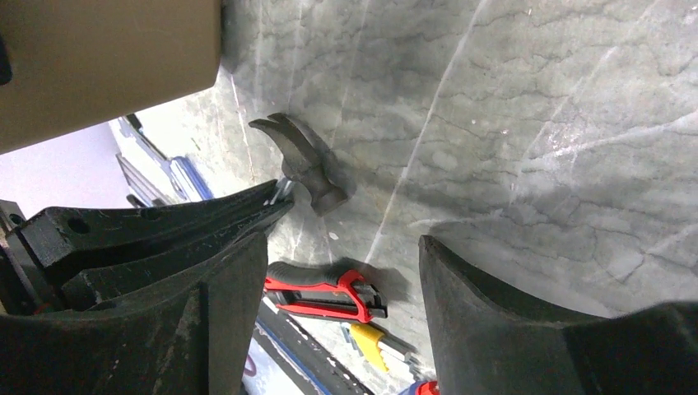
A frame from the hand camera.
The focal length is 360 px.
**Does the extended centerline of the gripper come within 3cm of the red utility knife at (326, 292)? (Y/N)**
N

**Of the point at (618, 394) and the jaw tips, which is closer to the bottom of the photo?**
the point at (618, 394)

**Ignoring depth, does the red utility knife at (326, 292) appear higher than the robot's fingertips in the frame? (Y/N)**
N

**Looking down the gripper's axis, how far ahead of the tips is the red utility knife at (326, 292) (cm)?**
1.2cm

